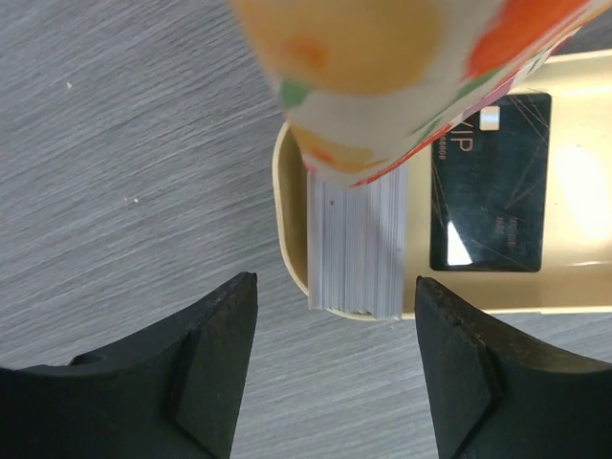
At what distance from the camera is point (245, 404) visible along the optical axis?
0.248 m

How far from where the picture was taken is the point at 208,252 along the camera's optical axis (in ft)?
0.780

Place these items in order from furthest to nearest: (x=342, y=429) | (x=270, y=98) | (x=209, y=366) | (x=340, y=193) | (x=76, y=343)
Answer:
(x=76, y=343)
(x=342, y=429)
(x=270, y=98)
(x=340, y=193)
(x=209, y=366)

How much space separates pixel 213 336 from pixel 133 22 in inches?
7.74

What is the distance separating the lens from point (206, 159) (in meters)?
0.229

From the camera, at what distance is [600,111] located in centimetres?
17.8

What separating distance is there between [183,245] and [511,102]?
186 mm

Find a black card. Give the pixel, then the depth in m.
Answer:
(491, 186), 0.192 m

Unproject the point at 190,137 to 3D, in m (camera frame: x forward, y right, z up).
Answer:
(0.229, -0.062, 0.050)

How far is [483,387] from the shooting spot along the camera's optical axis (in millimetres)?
74

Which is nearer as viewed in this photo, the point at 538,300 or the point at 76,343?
the point at 538,300

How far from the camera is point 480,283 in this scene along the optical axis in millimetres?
196

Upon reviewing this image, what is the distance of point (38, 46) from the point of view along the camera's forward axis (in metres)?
0.240

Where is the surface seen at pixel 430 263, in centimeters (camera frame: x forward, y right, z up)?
(20.4, 6.3, -1.7)

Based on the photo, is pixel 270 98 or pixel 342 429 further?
pixel 342 429

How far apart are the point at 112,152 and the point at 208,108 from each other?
0.063 m

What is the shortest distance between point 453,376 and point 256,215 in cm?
15.3

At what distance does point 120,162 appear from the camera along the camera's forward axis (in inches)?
9.47
